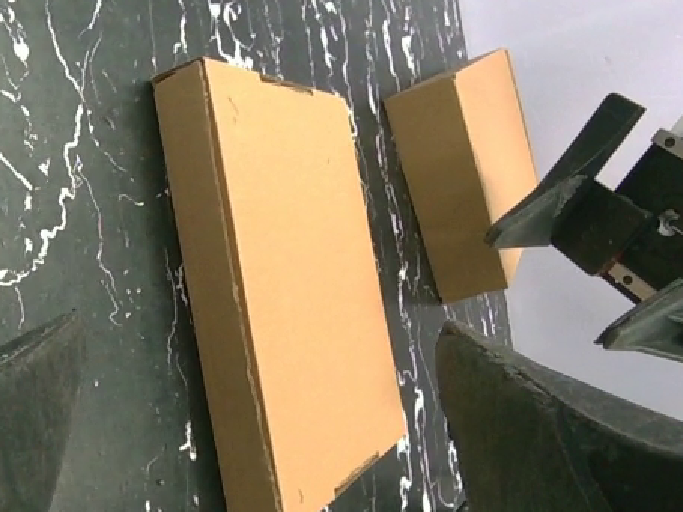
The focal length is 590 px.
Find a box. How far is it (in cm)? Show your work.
Position in the image: (261, 149)
Edge pixels: (244, 70), (323, 507)
Apparent span = sqrt((323 - 244)^2 + (507 - 70)^2) = 444 px
True span: about 19.8 cm
Depth = focal length * true span / apparent span = 590 * 19.8 / 444 = 26.3 cm
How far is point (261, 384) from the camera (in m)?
0.24
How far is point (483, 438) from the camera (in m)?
0.12
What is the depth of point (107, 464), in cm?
21.0
